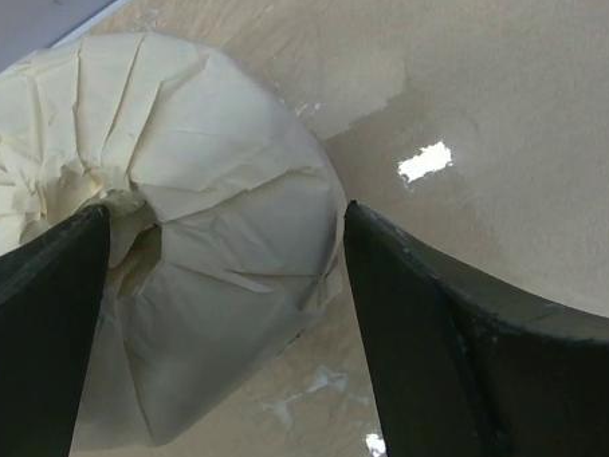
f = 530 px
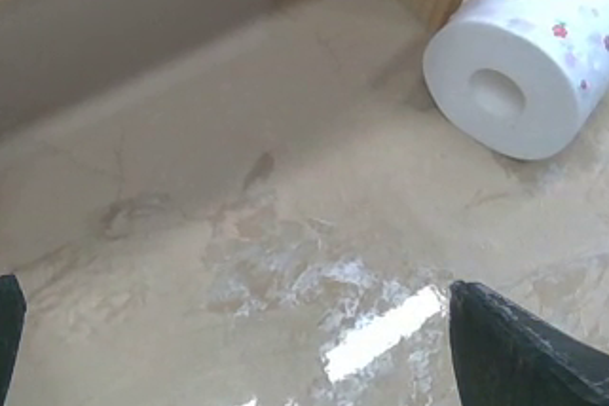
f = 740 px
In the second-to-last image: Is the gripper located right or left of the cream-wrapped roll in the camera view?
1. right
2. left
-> 1.
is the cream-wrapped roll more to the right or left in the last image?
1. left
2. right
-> 2.
